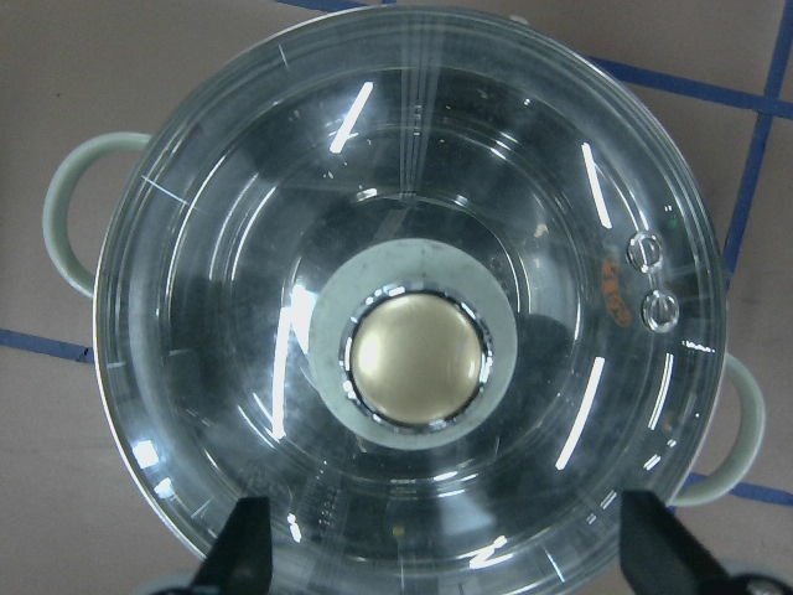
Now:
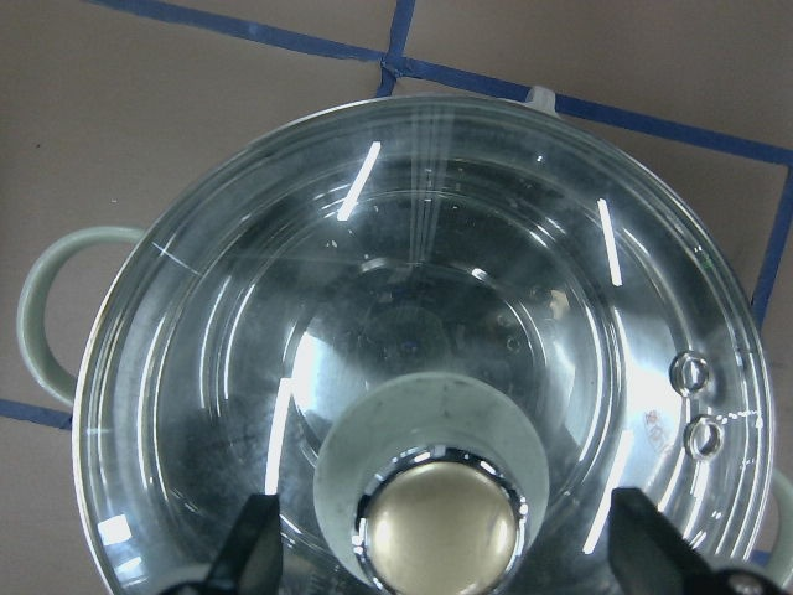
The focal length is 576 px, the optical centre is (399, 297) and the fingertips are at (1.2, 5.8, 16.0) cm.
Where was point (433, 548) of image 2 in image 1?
[409, 367]
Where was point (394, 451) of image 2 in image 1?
[377, 288]
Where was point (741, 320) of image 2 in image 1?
[691, 202]
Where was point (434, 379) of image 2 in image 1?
[413, 244]
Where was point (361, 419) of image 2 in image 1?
[348, 280]
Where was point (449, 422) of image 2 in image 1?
[426, 278]
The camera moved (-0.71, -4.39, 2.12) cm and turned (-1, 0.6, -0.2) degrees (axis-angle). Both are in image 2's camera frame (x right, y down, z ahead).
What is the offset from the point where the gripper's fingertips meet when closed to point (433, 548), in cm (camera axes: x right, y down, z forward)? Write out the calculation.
Match in image 1: (409, 367)
Lens distortion: small
With the camera's turn undone = (409, 367) rotated by (1, -0.6, 0.2) degrees = (403, 357)
Disparity in y = 357 - 548 = -191 px
Pixels from centre = 357 - 297 = 60 px
Depth = (focal length · move down - pixels from centre · move ahead) / disparity = (576 · (-4.39) - 60 · 2.12) / (-191) = (-2528.64 - 127.2) / (-191) = -2655.84 / (-191) = 13.9 cm
Right of the camera = (x - centre x) · depth / focal length = (433 - 399) · 13.9 / 576 = 0.8 cm
Down from the camera = (y - centre y) · depth / focal length = (548 - 297) · 13.9 / 576 = 6.1 cm
From the fingertips = (right, down, depth) - fingertips = (0.8, 6.1, 13.9) - (1.2, 5.8, 16.0) = (-0.4, 0.3, -2.1) cm
Would the fingertips close on that exact spot? yes
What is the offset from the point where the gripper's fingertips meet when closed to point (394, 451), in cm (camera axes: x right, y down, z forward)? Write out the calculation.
Match in image 1: (377, 288)
Lens distortion: small
With the camera's turn undone = (377, 288) rotated by (1, -0.6, 0.2) degrees = (371, 278)
Disparity in y = 278 - 451 = -173 px
Pixels from centre = 278 - 297 = -19 px
Depth = (focal length · move down - pixels from centre · move ahead) / disparity = (576 · (-4.39) - (-19) · 2.12) / (-173) = (-2528.64 - (-40.28)) / (-173) = -2488.36 / (-173) = 14.4 cm
Right of the camera = (x - centre x) · depth / focal length = (394 - 399) · 14.4 / 576 = -0.1 cm
Down from the camera = (y - centre y) · depth / focal length = (451 - 297) · 14.4 / 576 = 3.8 cm
From the fingertips = (right, down, depth) - fingertips = (-0.1, 3.8, 14.4) - (1.2, 5.8, 16.0) = (-1.3, -2.0, -1.6) cm
Would the fingertips close on that exact spot? no
